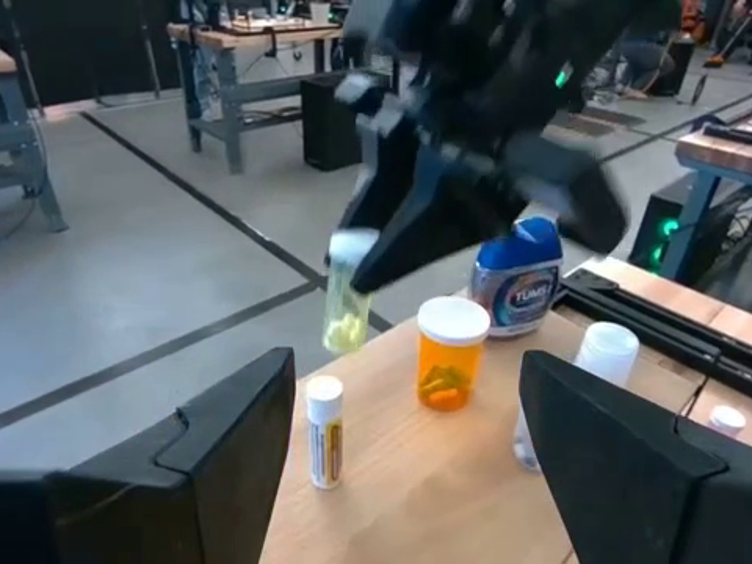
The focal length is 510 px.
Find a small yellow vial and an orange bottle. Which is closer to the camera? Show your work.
Small yellow vial: at (347, 301), depth ≈ 25.5 cm
Orange bottle: at (448, 353), depth ≈ 31.9 cm
Comparison: 25.5 < 31.9
Answer: small yellow vial
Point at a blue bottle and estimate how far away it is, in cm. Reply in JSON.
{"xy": [519, 282], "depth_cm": 37.7}
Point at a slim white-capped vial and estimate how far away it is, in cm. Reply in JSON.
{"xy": [323, 431], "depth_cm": 26.2}
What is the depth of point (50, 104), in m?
4.056
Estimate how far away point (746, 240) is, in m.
2.207
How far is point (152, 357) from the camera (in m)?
1.831
